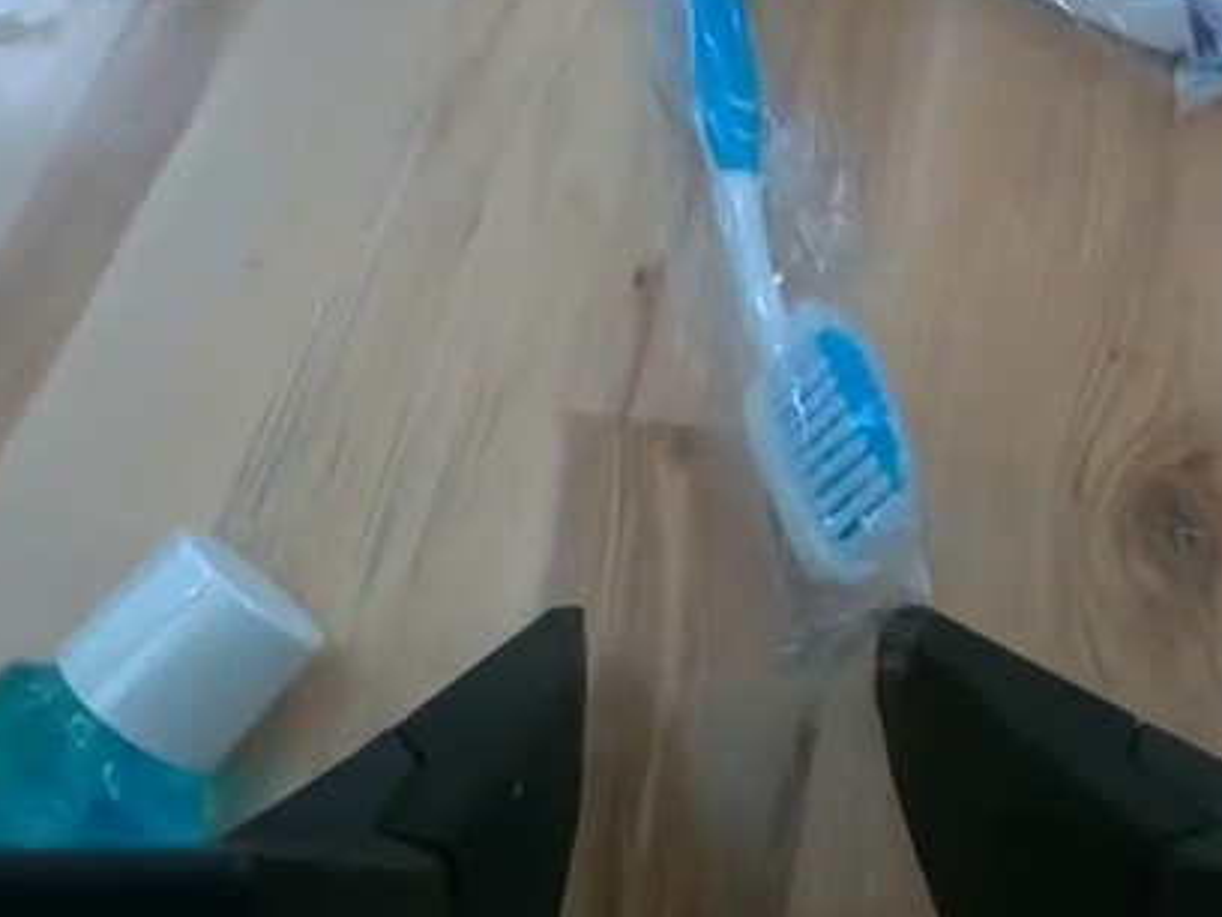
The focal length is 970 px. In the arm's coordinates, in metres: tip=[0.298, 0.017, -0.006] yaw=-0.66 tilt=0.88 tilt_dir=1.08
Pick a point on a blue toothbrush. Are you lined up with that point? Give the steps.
Blue toothbrush: pixel (837, 454)
Going straight down, the gripper lands at: (750, 651)
Offset right in the image ~ 0.013 m
Offset up in the image ~ 0.018 m
Image right, in the arm's axes = (cos(yaw), sin(yaw)) = (cos(-0.66), sin(-0.66)) = (0.790, -0.613)
Image up, in the arm's axes = (-sin(yaw), cos(yaw)) = (0.613, 0.790)
Move = offset right * image right + offset up * image up = 0.013 * (0.790, -0.613) + 0.018 * (0.613, 0.790) = (0.021, 0.006) m
New position = tip + move = (0.298, 0.017) + (0.021, 0.006) = (0.319, 0.023) m
Distance to move = sqrt(0.021**2 + 0.006**2) = 0.022 m
Lined up (within 0.02 m)? 0.022 >= 0.02, so no
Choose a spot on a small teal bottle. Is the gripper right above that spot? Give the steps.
Small teal bottle: pixel (46, 738)
Going straight down, the gripper lands at: (750, 651)
Offset right in the image ~ -0.076 m
Offset up in the image ~ -0.012 m
Image right, in the arm's axes = (cos(yaw), sin(yaw)) = (cos(-0.66), sin(-0.66)) = (0.790, -0.613)
Image up, in the arm's axes = (-sin(yaw), cos(yaw)) = (0.613, 0.790)
Move = offset right * image right + offset up * image up = -0.076 * (0.790, -0.613) + (-0.012) * (0.613, 0.790) = (-0.067, 0.037) m
New position = tip + move = (0.298, 0.017) + (-0.067, 0.037) = (0.231, 0.054) m
Distance to move = sqrt((-0.067)**2 + 0.037**2) = 0.077 m
Lined up (within 0.02 m)? 0.077 >= 0.02, so no
